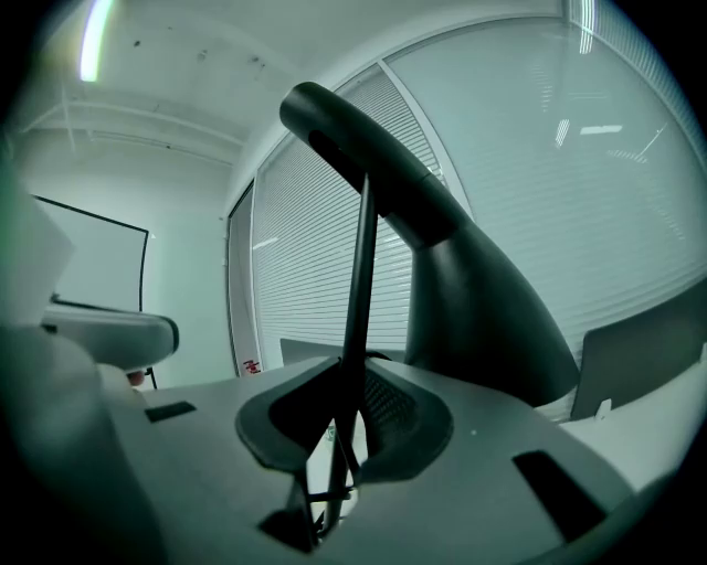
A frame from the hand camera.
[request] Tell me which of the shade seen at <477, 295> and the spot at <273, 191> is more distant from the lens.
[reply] the spot at <273, 191>
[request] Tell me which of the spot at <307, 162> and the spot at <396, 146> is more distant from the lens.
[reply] the spot at <307, 162>
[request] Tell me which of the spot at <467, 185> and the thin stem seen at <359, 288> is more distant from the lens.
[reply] the spot at <467, 185>
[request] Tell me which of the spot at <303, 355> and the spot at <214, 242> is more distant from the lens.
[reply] the spot at <214, 242>
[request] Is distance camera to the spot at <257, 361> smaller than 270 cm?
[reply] yes
